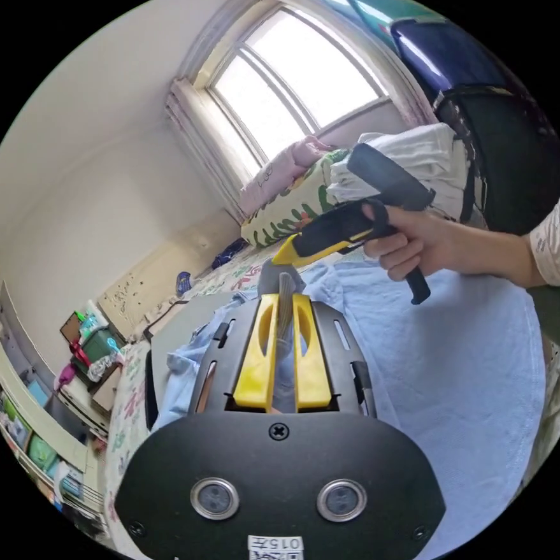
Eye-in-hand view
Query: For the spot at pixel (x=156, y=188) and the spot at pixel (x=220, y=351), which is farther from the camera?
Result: the spot at pixel (x=156, y=188)
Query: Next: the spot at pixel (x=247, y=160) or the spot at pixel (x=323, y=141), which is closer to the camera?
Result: the spot at pixel (x=323, y=141)
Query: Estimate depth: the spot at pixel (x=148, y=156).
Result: 5.5 ft
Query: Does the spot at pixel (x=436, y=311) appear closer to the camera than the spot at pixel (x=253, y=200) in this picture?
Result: yes
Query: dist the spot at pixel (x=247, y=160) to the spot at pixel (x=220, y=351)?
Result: 7.1 ft
